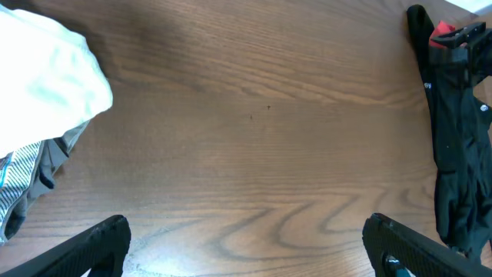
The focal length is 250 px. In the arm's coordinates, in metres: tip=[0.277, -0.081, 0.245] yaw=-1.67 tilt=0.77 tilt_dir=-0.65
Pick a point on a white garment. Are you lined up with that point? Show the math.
White garment: pixel (55, 89)
Going straight down, the gripper lands at: (156, 195)
Offset right in the picture: about -0.101 m
Offset up in the picture: about 0.093 m
Picture right, in the arm's axes = (cos(yaw), sin(yaw)) = (cos(-1.67), sin(-1.67)) = (-0.099, -0.995)
Picture up, in the arm's axes = (-sin(yaw), cos(yaw)) = (0.995, -0.099)
Move = offset right * picture right + offset up * picture up = -0.101 * (-0.099, -0.995) + 0.093 * (0.995, -0.099) = (0.103, 0.091) m
Goal = tip + move = (0.277, -0.081) + (0.103, 0.091) = (0.380, 0.010) m
Length of the move = sqrt(0.103^2 + 0.091^2) = 0.137 m
Lined up (within 0.02 m)? 0.137 >= 0.02, so no
